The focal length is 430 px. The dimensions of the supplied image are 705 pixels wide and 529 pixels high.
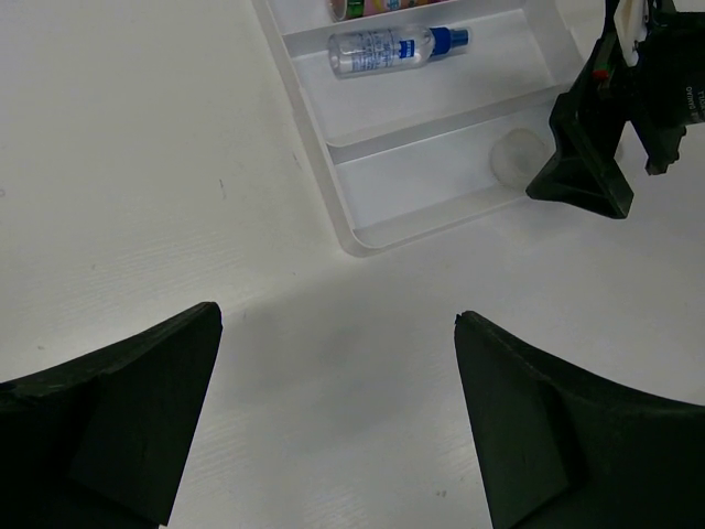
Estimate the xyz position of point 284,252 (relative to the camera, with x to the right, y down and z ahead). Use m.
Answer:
(-0.054, -0.012, 0.345)

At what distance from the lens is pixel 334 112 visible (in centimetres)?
36.8

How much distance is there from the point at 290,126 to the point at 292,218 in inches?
3.13

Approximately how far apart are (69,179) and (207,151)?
10.1cm

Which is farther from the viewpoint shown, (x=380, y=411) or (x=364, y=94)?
(x=364, y=94)

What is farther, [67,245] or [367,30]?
[367,30]

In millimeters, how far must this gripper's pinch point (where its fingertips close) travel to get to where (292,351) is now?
196

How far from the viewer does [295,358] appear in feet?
1.098

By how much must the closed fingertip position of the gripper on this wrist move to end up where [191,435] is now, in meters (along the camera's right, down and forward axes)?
(-0.042, 0.033, -0.022)

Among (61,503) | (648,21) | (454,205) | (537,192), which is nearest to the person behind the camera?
(61,503)

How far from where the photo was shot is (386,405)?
0.345 m

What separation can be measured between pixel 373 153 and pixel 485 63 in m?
0.152

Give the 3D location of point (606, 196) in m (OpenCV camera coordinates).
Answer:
(0.163, -0.046, 0.276)

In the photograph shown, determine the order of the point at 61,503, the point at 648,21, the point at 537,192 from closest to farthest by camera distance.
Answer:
the point at 61,503 → the point at 648,21 → the point at 537,192

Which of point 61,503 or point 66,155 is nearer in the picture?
point 61,503

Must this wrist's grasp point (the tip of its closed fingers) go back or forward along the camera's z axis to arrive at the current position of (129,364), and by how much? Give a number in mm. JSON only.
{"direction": "back", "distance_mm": 58}

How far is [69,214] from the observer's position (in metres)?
0.313

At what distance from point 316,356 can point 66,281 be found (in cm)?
18.9

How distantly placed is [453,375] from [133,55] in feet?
1.199

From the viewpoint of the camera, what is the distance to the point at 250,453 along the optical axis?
0.317m

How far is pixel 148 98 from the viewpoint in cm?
33.7

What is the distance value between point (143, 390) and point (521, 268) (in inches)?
14.07

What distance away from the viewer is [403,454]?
0.343 metres

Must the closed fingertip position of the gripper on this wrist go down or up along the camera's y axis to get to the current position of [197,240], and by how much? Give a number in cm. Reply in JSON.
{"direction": "up", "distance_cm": 3.8}

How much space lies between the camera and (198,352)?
13.1 cm

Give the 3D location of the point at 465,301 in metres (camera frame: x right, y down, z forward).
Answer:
(0.098, 0.028, 0.374)

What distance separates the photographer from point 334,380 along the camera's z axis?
339 mm
